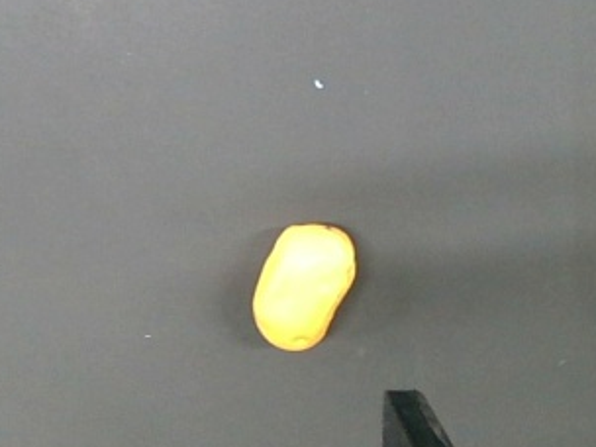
Is the breadth of the potato smaller than 2 centimetres? (Y/N) N.
How long is the potato, as best you can tell? A rough figure will do. 10 centimetres.
Estimate the camera's range to the potato. A rough figure will do. 53 centimetres.
